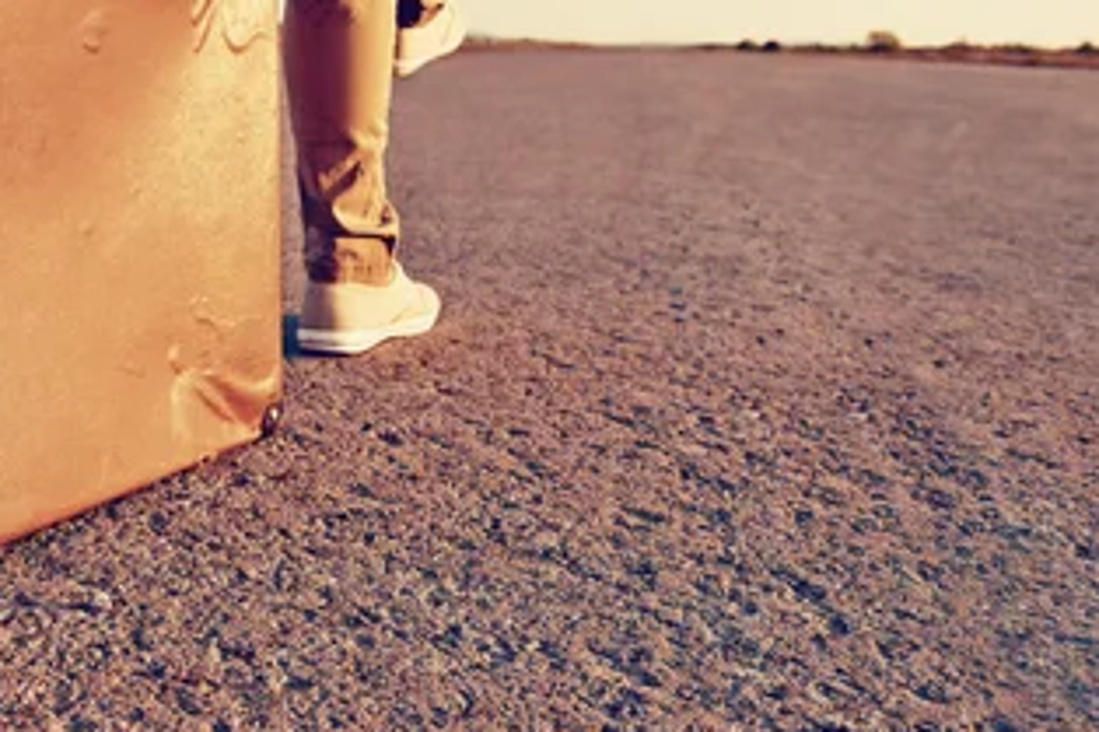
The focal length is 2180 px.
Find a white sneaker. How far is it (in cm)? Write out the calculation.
Pixel: (365, 313)
Edges: (299, 327), (435, 299)
Size in the image = √((435 − 299)² + (327 − 299)²) = 139 px
Real size ≈ 12.5 cm
Distance = focal length × real size / size in the image = 2180 × 12.5 / 139 = 196.0 cm
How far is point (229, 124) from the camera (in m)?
1.620
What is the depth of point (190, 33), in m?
1.563
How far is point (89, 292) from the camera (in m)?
1.470
